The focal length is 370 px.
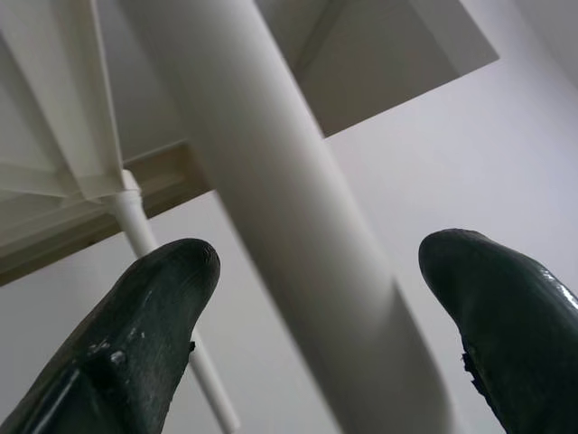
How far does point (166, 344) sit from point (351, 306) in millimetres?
38

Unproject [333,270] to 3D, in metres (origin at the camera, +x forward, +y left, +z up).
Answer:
(0.079, -0.010, -0.013)

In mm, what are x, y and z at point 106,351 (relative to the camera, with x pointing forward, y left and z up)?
(56, 28, -21)

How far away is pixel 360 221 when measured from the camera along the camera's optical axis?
0.089 meters

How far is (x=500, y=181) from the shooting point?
32.23 inches

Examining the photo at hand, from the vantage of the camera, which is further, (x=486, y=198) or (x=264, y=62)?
(x=486, y=198)

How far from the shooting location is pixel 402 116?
2.748 feet

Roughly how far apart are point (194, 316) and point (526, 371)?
6.7 cm

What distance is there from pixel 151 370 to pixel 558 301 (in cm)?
7.1

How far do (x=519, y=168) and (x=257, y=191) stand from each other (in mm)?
933

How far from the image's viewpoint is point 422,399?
0.079m

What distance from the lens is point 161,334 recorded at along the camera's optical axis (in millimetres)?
68

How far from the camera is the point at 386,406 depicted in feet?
0.256

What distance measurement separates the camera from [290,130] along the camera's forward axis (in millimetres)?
79

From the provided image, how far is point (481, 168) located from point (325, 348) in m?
0.864

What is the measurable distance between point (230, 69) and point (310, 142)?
0.023 m

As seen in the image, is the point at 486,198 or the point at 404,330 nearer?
the point at 404,330

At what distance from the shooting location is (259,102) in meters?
0.078

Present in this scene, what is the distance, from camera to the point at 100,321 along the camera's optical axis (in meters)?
0.061

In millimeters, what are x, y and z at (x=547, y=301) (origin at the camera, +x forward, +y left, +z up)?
(61, -44, -15)
